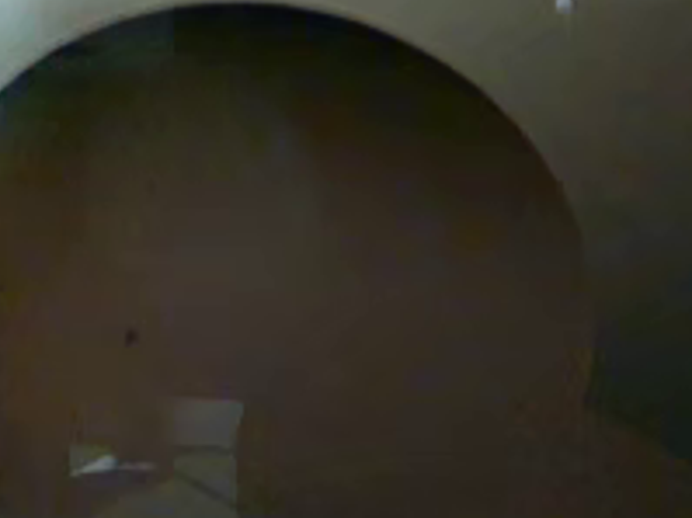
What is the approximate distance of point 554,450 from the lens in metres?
0.08

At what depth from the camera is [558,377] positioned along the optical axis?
81mm

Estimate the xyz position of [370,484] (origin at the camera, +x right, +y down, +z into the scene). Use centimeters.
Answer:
(0.2, 1.7, 8.4)

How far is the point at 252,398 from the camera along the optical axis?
80mm

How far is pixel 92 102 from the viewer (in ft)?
0.23

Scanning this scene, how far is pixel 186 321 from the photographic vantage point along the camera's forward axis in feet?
0.26

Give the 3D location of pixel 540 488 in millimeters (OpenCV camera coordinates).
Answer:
(14, 17, 84)

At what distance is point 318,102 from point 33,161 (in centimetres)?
1.9

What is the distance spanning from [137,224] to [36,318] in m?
0.01

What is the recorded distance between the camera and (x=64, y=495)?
3.25 inches

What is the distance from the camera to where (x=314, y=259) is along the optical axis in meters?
0.08

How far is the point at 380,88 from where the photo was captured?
7.2cm

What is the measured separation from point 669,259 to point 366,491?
0.090ft

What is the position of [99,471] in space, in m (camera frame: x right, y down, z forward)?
(-0.018, 0.015, 0.082)

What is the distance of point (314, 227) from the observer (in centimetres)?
7.6
